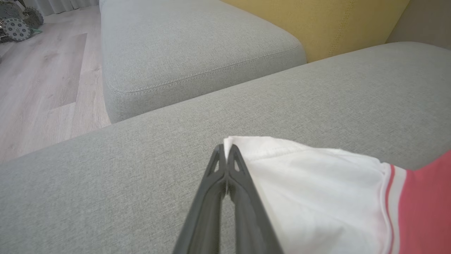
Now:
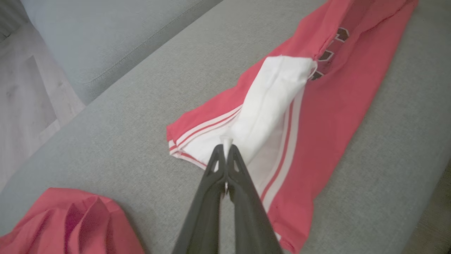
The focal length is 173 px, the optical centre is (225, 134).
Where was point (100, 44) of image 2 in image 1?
[157, 55]
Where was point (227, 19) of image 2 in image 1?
[334, 93]
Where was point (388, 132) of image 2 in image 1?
out of view
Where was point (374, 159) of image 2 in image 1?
out of view
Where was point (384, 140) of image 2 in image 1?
out of view
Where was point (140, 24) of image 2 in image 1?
[208, 51]
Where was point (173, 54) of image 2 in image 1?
[252, 112]
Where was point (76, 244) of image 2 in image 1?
out of view
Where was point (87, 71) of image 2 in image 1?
[128, 79]
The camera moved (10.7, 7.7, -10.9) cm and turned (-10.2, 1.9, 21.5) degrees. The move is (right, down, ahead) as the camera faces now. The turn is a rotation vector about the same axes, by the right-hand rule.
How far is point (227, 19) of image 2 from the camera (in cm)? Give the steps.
In image 1: (334, 93)
Lens distortion: small
Without the rotation = (334, 93) rotated by (10.2, -1.9, -21.5) degrees = (305, 21)
Parallax in x = 305 − 227 = 78 px
Pixels from centre = 305 − 225 = 80 px
Depth = (focal length × move right − pixels from centre × move ahead) / parallax = (173 × 10.7 − 80 × (-10.9)) / 78 = (1851.1 − (-872)) / 78 = 2723.1 / 78 = 34.9 cm
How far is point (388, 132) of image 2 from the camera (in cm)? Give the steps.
In image 1: out of view, so can't triangulate
Estimated depth ≈ 19.4 cm
